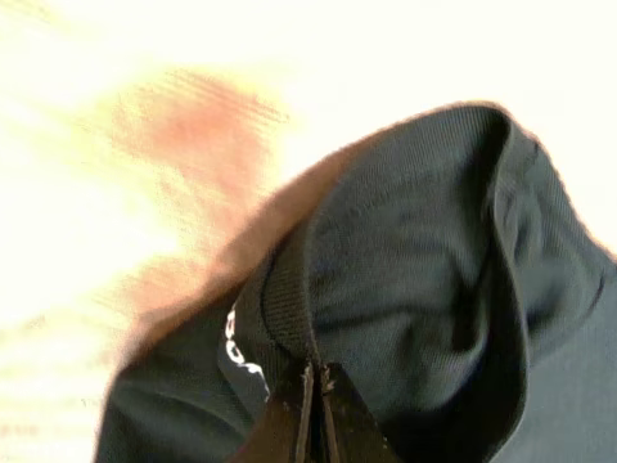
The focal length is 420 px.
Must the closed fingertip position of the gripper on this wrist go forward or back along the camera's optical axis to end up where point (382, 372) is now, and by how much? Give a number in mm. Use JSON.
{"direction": "forward", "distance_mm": 42}

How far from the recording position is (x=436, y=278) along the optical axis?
140 mm

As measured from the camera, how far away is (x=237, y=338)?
0.126 meters

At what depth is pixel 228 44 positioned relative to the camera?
5.38 inches

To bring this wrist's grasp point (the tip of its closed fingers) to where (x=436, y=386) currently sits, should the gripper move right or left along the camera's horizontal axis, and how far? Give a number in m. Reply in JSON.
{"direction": "right", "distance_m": 0.041}

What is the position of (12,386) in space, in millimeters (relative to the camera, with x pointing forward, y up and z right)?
(137, -50, -96)

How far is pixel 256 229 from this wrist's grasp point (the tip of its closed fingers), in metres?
0.061

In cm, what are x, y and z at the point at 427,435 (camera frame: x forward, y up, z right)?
(14.0, -6.9, 4.0)

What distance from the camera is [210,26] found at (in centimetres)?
13.6

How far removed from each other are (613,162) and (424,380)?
10.8 cm

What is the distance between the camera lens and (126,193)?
0.448ft

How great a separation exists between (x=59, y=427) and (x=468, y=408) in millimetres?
137

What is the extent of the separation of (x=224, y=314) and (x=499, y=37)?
5.30 inches

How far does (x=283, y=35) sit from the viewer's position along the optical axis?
0.138 m

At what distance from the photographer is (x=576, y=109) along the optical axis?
149 millimetres

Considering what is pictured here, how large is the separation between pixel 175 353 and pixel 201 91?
0.278 feet

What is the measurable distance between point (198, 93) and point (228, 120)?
1.3cm

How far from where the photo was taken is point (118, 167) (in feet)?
0.445

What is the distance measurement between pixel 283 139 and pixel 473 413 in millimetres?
113

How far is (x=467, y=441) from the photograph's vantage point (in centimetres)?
13.9

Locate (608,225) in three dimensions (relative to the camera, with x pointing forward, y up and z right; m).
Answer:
(0.152, 0.002, 0.112)

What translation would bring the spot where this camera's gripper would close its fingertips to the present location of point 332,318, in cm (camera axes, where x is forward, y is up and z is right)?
(4.0, 0.6, 0.6)
